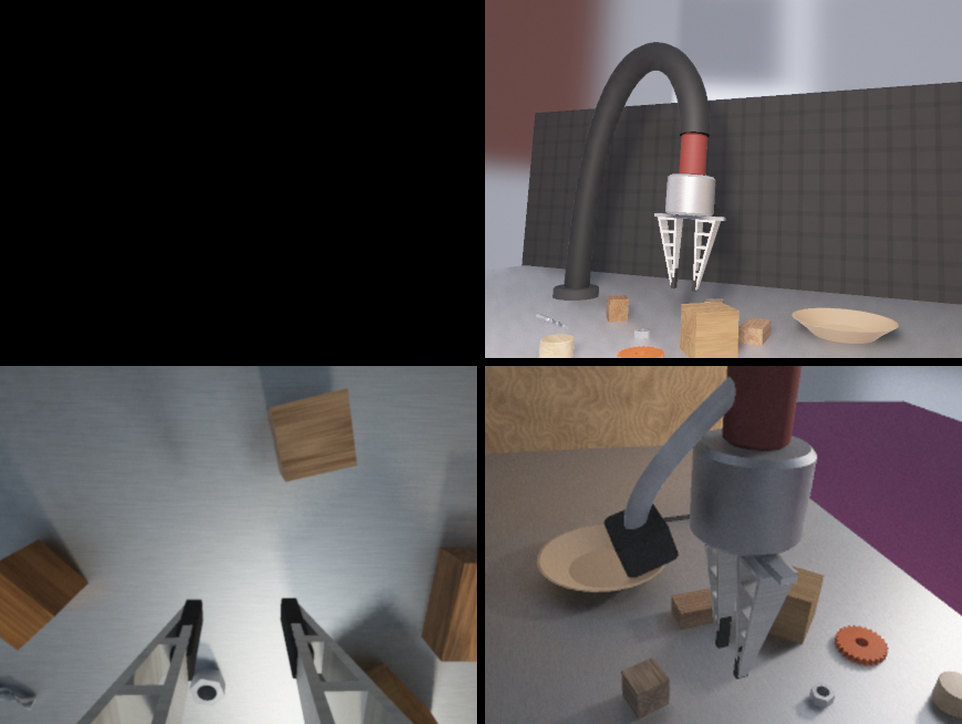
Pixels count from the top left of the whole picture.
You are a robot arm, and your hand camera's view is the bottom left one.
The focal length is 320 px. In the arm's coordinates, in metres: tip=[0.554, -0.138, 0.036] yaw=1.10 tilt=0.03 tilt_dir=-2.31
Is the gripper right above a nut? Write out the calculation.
Nut: pixel (205, 692)
Spot straight below the gripper: (243, 556)
Error right in the picture ~ -0.025 m
Error up in the picture ~ -0.092 m
Picture right, in the arm's axes = (cos(yaw), sin(yaw)) = (cos(1.10), sin(1.10)) = (0.454, 0.891)
Picture up, in the arm's axes = (-sin(yaw), cos(yaw)) = (-0.891, 0.454)
Move = error right * picture right + error up * picture up = -0.025 * (0.454, 0.891) + (-0.092) * (-0.891, 0.454) = (0.071, -0.064) m
New position = tip + move = (0.554, -0.138) + (0.071, -0.064) = (0.625, -0.202) m
Distance to move = sqrt(0.071**2 + (-0.064)**2) = 0.096 m
Lined up (within 0.02 m)? 0.096 >= 0.02, so no
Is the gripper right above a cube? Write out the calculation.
Cube: pixel (313, 435)
Spot straight below the gripper: (243, 556)
Error right in the picture ~ 0.028 m
Error up in the picture ~ 0.065 m
Picture right, in the arm's axes = (cos(yaw), sin(yaw)) = (cos(1.10), sin(1.10)) = (0.454, 0.891)
Picture up, in the arm's axes = (-sin(yaw), cos(yaw)) = (-0.891, 0.454)
Move = error right * picture right + error up * picture up = 0.028 * (0.454, 0.891) + 0.065 * (-0.891, 0.454) = (-0.045, 0.054) m
New position = tip + move = (0.554, -0.138) + (-0.045, 0.054) = (0.509, -0.084) m
Distance to move = sqrt((-0.045)**2 + 0.054**2) = 0.070 m
Lined up (within 0.02 m)? 0.070 >= 0.02, so no
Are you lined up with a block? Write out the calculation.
Block: pixel (30, 592)
Spot straight below the gripper: (243, 556)
Error right in the picture ~ -0.101 m
Error up in the picture ~ -0.005 m
Picture right, in the arm's axes = (cos(yaw), sin(yaw)) = (cos(1.10), sin(1.10)) = (0.454, 0.891)
Picture up, in the arm's axes = (-sin(yaw), cos(yaw)) = (-0.891, 0.454)
Move = error right * picture right + error up * picture up = -0.101 * (0.454, 0.891) + (-0.005) * (-0.891, 0.454) = (-0.041, -0.092) m
New position = tip + move = (0.554, -0.138) + (-0.041, -0.092) = (0.513, -0.230) m
Distance to move = sqrt((-0.041)**2 + (-0.092)**2) = 0.101 m
Lined up (within 0.02 m)? 0.101 >= 0.02, so no
